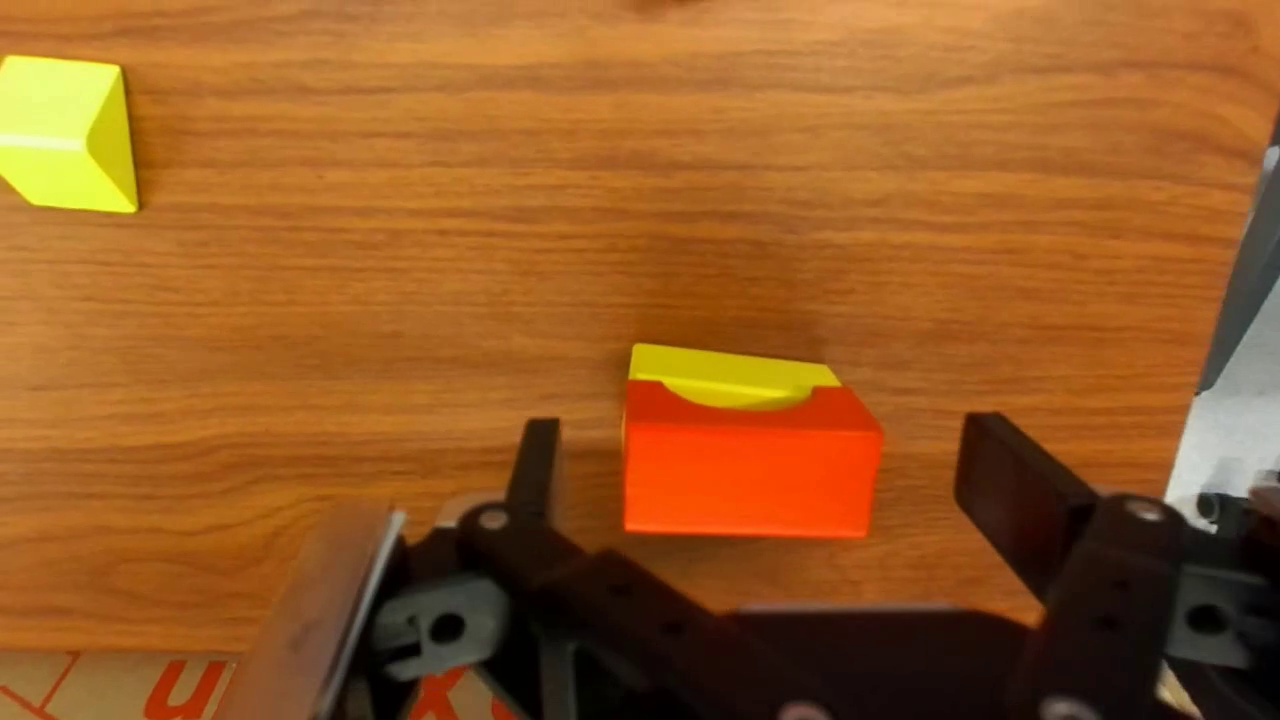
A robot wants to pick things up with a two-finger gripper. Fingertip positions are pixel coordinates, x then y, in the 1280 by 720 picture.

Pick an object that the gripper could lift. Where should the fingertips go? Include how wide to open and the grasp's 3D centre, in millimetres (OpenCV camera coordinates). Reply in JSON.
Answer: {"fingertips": [[614, 505], [861, 346]], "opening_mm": 86, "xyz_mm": [27, 19, 215]}

